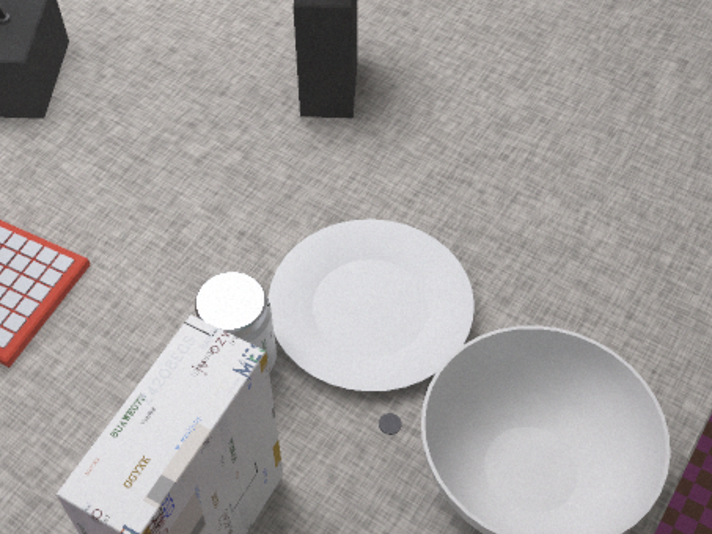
**Question:** How far from pixel [521, 407] is the bowl at [544, 440]? Tell me briefly.
**Answer:** Going straight from the bowl at [544, 440] to pixel [521, 407] covers 34 millimeters.

**Question:** How far from the plate at [371, 305] is pixel [66, 453]? Tell me briefly.
**Answer:** Going straight from pixel [66, 453] to the plate at [371, 305] covers 306 millimeters.

**Question:** How far from pixel [278, 396] is pixel [0, 38]? Tell me briefly.
**Answer:** Going straight from pixel [0, 38] to pixel [278, 396] covers 495 millimeters.

**Question:** How far from pixel [464, 88] is pixel [255, 376]? Tell me briefly.
**Answer:** Going straight from pixel [255, 376] to pixel [464, 88] covers 544 millimeters.

